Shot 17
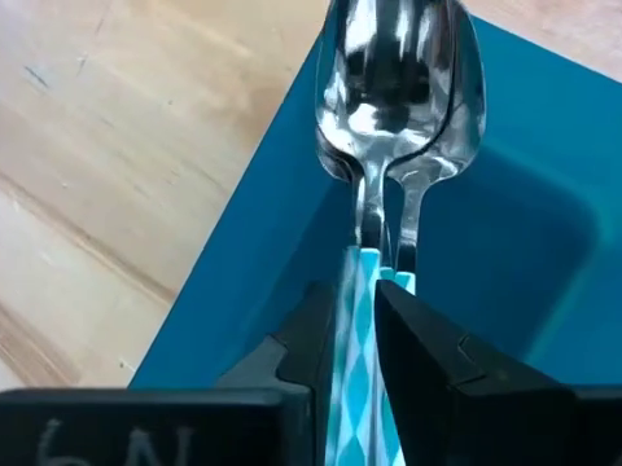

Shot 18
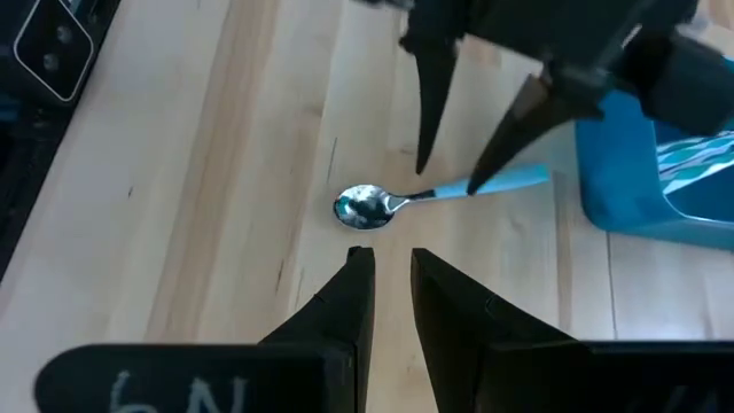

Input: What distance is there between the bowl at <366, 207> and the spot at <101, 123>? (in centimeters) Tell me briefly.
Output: approx 16.3 centimetres
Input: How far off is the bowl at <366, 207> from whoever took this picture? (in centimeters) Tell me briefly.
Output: Maybe 23.0 centimetres.
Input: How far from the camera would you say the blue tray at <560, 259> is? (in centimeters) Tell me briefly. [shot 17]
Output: Looks like 16.4 centimetres.
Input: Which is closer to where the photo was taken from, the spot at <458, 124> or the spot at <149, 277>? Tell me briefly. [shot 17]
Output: The spot at <458, 124>, I think.
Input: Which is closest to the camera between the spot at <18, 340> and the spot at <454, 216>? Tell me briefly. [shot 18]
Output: Should be the spot at <18, 340>.
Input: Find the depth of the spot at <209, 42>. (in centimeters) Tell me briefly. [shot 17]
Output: 20.6 centimetres from the camera.
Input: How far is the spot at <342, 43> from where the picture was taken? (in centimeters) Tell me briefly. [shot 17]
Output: 11.5 centimetres.
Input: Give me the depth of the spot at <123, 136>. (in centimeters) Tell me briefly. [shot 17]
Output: 21.4 centimetres from the camera.
